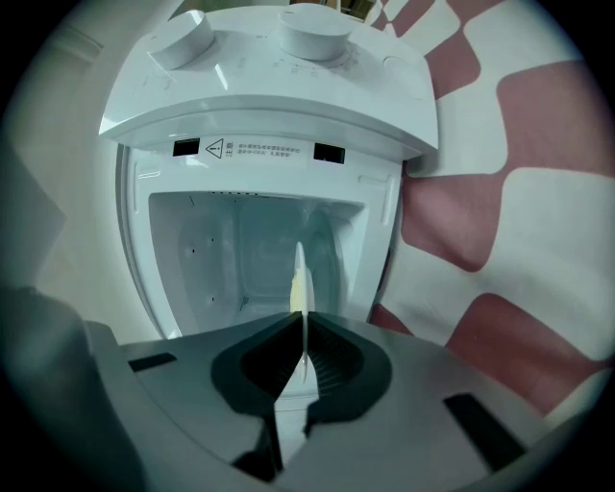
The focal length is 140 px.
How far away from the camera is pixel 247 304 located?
14.22 inches

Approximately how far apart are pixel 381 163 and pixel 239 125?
10.5 cm

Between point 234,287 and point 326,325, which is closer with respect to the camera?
point 326,325

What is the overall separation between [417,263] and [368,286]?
4.9 cm

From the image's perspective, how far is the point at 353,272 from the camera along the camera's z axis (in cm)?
13.1

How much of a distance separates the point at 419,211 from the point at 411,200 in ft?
0.05

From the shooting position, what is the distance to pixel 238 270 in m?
0.35

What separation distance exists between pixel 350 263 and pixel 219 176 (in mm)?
131

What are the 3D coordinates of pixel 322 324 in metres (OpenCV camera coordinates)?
(0.009, 0.052, 0.085)

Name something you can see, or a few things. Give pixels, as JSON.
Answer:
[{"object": "plate", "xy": [300, 280]}]

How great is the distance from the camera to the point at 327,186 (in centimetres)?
9.8

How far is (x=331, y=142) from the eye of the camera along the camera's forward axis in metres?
0.09

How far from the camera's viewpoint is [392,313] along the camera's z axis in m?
0.13

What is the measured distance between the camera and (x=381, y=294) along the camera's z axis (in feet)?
0.50

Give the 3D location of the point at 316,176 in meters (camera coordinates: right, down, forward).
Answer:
(0.006, -0.045, 0.095)

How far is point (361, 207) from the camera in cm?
11.4

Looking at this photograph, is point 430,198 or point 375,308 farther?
point 375,308
